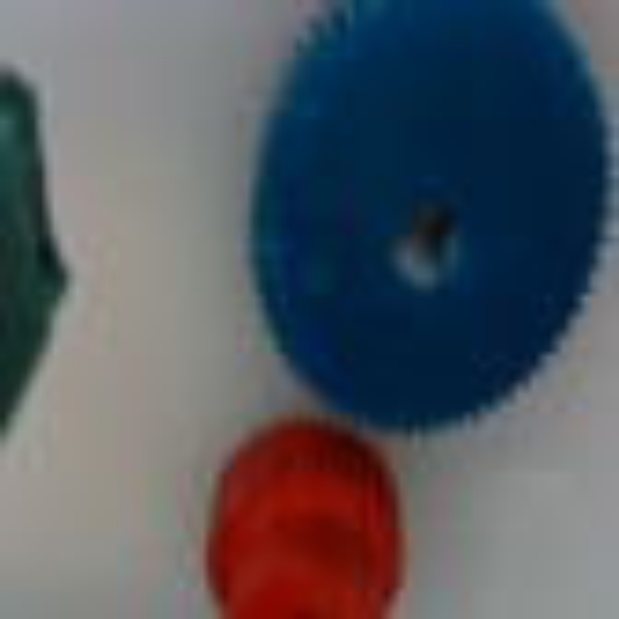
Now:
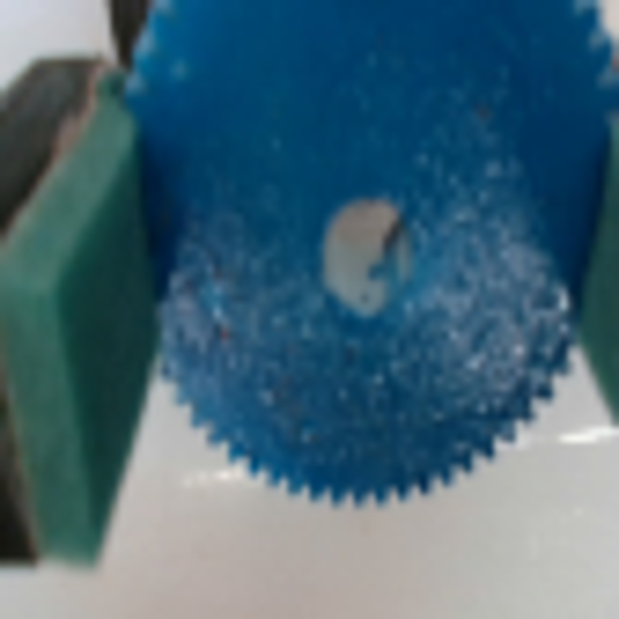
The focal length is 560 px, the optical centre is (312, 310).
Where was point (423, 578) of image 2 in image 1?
out of view
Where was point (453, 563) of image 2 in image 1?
out of view
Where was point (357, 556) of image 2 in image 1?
out of view
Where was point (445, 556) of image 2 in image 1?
out of view
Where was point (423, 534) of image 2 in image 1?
out of view
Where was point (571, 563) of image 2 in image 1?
out of view
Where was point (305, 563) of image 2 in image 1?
out of view
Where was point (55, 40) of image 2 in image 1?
out of view
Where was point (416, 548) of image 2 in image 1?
out of view
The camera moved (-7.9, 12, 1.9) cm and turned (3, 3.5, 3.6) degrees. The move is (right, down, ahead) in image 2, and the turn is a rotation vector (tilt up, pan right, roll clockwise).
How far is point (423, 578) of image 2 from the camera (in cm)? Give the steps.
Same point in image 1: out of view, so can't triangulate
Depth ≈ 38.7 cm
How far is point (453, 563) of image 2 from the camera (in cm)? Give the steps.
Same point in image 1: out of view, so can't triangulate
Depth ≈ 38.3 cm
